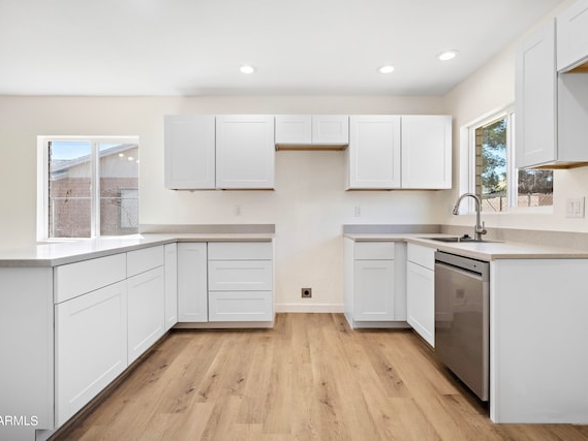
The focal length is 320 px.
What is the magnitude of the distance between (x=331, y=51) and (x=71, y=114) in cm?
290

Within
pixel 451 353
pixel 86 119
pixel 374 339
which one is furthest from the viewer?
pixel 86 119

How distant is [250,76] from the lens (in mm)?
3006

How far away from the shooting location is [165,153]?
3.17 metres

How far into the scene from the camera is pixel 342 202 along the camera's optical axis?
3540 millimetres

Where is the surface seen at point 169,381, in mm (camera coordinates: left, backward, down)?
(796, -2045, 1035)

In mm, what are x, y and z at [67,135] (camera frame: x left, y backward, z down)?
(2482, -3493, -930)

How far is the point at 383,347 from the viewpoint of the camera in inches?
102

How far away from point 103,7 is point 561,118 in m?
2.73

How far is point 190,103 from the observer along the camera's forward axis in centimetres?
350

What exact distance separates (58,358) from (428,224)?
3362 millimetres

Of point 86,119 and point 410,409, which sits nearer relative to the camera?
point 410,409

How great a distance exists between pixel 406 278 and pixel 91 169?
3539mm

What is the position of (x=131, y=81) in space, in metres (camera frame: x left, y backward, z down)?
(1.58, -3.09, -1.36)

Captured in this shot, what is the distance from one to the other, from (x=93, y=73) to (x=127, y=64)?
439 millimetres

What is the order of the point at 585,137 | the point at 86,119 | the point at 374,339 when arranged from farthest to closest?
the point at 86,119 > the point at 374,339 > the point at 585,137

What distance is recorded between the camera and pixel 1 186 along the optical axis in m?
3.45

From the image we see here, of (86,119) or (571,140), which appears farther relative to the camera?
(86,119)

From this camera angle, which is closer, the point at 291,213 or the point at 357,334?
the point at 357,334

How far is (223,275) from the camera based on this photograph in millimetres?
2927

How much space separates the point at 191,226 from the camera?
3.50 m

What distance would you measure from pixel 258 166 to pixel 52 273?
6.77ft

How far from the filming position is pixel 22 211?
3.46 m
